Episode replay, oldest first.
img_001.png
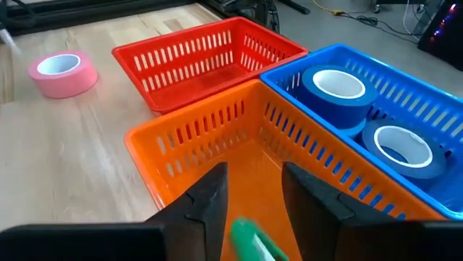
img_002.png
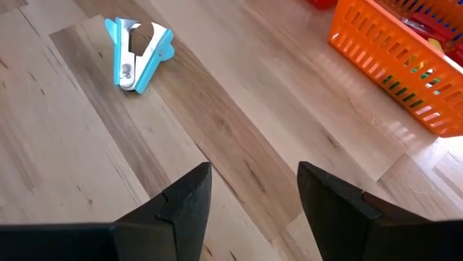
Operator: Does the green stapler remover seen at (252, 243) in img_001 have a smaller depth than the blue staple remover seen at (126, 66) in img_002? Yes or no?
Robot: yes
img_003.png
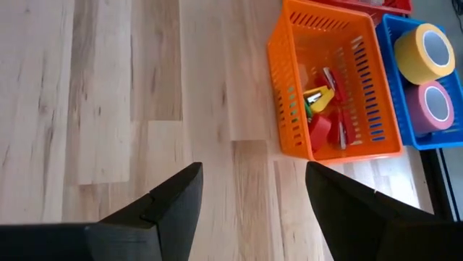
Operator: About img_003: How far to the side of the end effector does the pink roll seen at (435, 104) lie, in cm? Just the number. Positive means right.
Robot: +22.3
